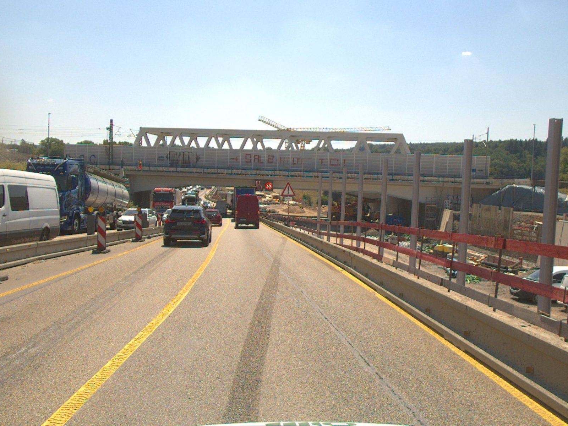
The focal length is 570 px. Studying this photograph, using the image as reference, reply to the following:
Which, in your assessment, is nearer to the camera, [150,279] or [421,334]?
[421,334]

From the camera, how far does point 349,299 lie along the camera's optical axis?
390 inches

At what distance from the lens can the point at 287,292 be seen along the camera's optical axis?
1076cm

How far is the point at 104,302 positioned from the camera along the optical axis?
9.29 meters

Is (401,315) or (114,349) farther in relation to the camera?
(401,315)

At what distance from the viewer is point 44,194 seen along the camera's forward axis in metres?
20.2

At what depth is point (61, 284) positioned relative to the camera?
1139cm

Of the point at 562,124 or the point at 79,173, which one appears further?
the point at 79,173

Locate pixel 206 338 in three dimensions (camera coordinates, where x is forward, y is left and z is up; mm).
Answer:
(6763, 920, -1415)

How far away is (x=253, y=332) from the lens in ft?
23.8

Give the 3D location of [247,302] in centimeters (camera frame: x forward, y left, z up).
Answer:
(955, 60, -142)

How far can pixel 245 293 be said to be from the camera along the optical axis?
34.5 ft

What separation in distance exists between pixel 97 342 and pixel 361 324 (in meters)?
3.43

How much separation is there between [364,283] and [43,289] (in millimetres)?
6382

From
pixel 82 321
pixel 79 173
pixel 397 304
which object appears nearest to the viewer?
pixel 82 321

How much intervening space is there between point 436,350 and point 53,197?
58.8ft

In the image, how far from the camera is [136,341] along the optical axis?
6582 mm

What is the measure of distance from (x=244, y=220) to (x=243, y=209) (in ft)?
2.91

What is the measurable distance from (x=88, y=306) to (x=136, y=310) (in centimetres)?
86

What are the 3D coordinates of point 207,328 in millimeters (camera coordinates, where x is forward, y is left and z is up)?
(7373, 979, -1422)

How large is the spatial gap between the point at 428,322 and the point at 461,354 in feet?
5.77

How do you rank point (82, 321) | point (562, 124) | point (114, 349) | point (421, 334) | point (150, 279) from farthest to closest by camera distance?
point (562, 124) → point (150, 279) → point (82, 321) → point (421, 334) → point (114, 349)

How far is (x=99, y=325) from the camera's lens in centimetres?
742
